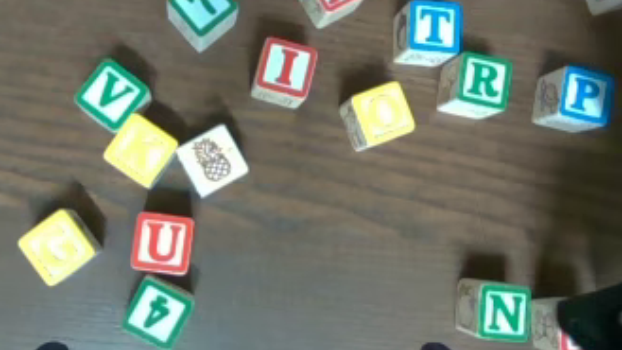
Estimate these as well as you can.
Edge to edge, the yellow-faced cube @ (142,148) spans 3.2 centimeters.
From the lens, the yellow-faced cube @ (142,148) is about 33.2 centimeters away.
